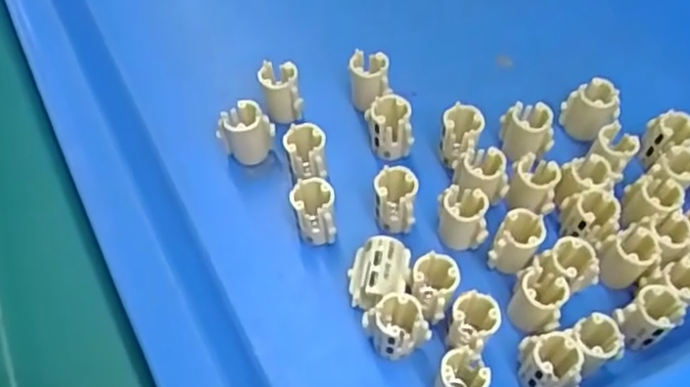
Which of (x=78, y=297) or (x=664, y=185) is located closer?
(x=664, y=185)

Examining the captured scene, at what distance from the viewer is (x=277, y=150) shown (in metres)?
0.274

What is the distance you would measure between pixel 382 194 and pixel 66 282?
0.128 metres

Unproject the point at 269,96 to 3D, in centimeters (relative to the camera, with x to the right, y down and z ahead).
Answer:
(-2.8, -3.6, 26.8)

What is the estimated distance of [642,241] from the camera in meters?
0.232

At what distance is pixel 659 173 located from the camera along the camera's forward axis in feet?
0.806

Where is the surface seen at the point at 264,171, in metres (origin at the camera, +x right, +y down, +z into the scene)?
(-0.030, -0.008, 0.270)

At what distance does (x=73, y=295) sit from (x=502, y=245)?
0.159 meters

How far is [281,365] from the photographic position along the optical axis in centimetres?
22.7

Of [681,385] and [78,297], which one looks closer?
[681,385]

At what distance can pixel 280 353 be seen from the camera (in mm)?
230

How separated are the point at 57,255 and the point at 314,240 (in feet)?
0.350

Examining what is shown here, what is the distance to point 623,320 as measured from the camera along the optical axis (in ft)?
0.735

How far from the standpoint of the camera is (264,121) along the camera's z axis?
10.20 inches

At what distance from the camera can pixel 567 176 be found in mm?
246

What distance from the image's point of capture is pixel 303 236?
0.246 m

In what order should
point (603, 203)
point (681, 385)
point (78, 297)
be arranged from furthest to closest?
point (78, 297) → point (603, 203) → point (681, 385)

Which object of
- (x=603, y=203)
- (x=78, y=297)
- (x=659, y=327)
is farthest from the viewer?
(x=78, y=297)

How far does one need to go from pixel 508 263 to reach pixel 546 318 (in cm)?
2.3

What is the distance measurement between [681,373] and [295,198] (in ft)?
0.408

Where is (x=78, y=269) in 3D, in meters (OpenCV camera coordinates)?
(-0.100, 0.029, 0.276)

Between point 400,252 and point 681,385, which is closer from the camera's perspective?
point 681,385

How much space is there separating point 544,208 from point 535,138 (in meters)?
0.027
